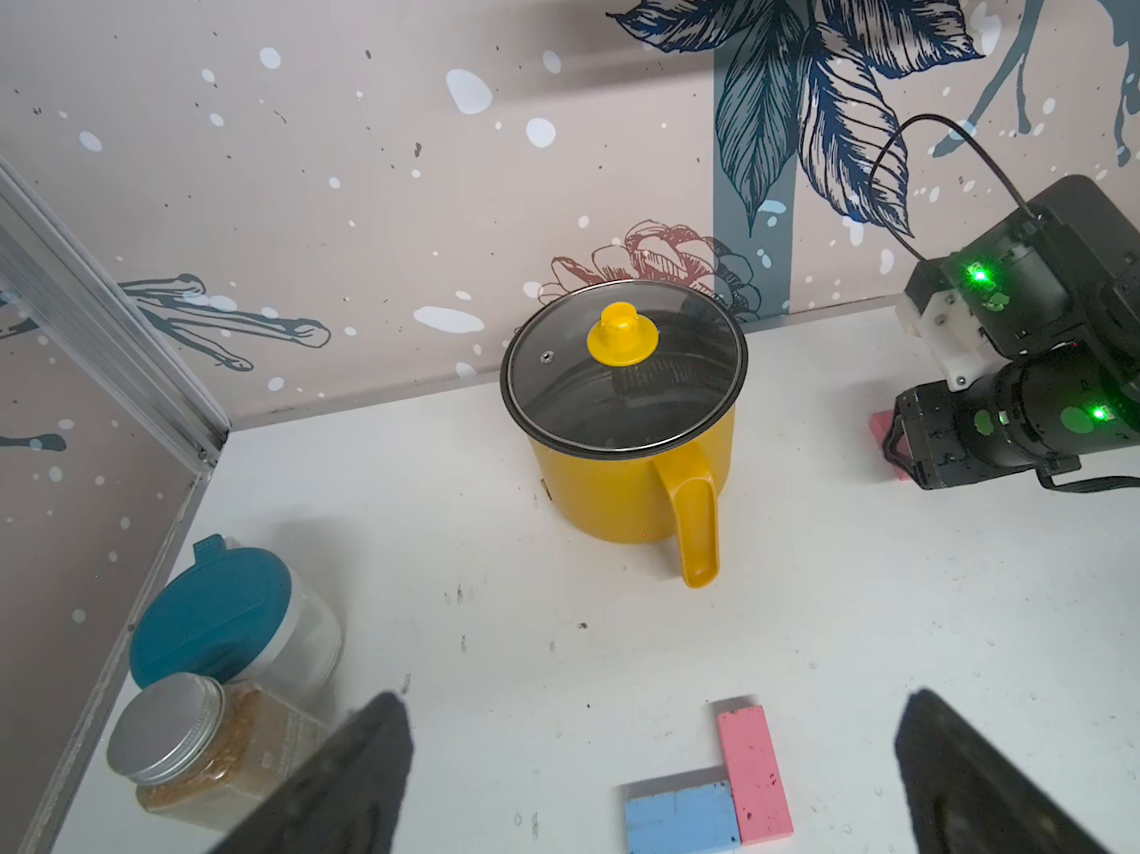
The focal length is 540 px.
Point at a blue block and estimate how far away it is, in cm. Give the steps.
Location: (682, 824)
Opposite edges: (626, 834), (735, 814)
Span in the image = √((735 - 626)² + (834 - 814)²) = 111 px
Real span ≈ 5.9 cm
Distance = focal length · real span / span in the image = 540 · 5.9 / 111 = 28.7 cm
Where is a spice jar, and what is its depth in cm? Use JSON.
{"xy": [207, 744], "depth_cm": 25.2}
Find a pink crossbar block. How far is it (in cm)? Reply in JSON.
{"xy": [742, 727], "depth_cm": 31.8}
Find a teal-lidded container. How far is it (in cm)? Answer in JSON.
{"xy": [234, 621], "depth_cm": 31.4}
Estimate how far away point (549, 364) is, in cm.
37.2
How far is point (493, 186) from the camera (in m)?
0.474
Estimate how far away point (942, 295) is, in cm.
36.4
